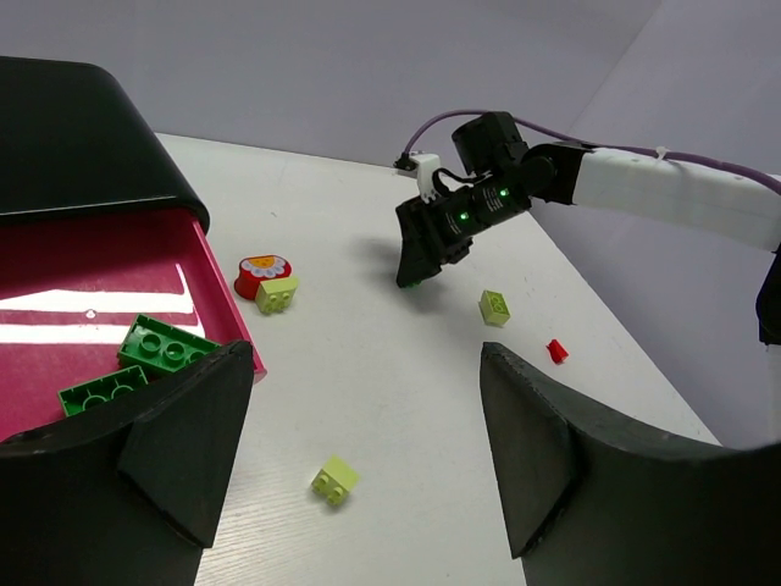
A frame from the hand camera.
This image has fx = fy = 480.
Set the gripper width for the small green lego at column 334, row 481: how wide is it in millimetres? 30 millimeters
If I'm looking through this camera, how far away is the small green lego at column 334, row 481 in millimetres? 414 millimeters
